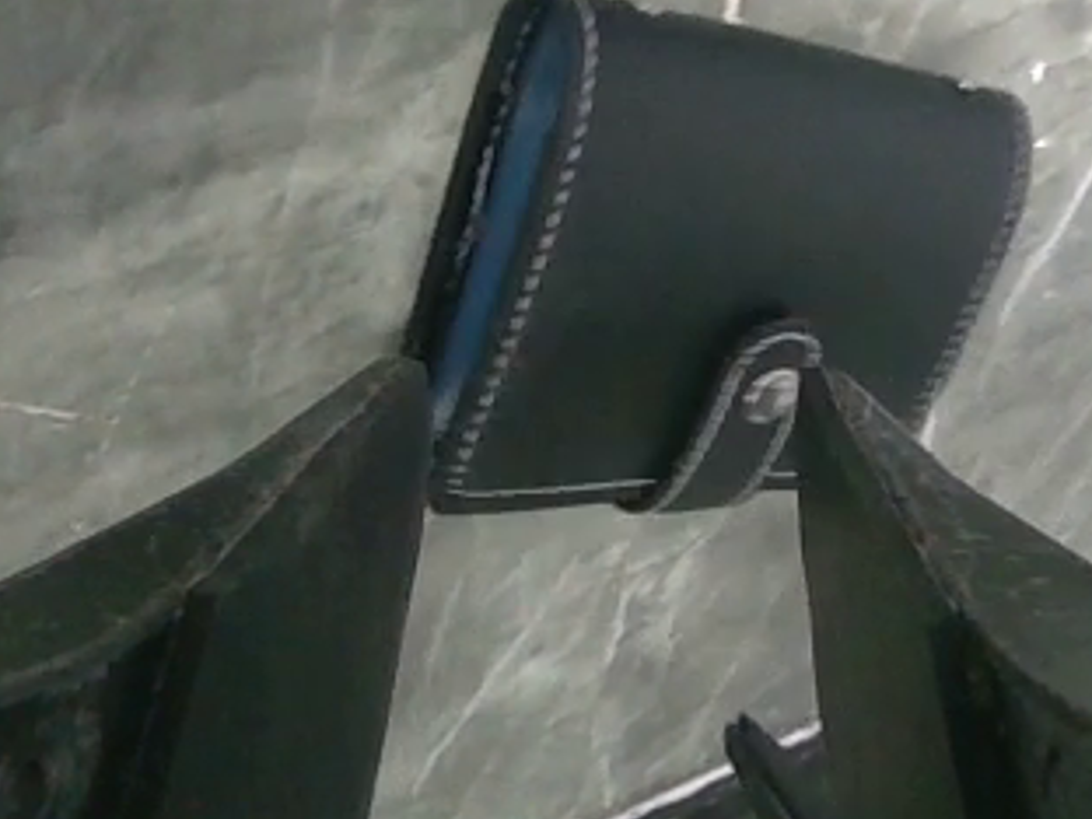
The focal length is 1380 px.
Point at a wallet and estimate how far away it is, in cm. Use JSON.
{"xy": [694, 211], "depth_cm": 20.2}
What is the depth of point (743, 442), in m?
0.228
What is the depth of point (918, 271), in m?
0.239
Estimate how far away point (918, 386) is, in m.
0.254
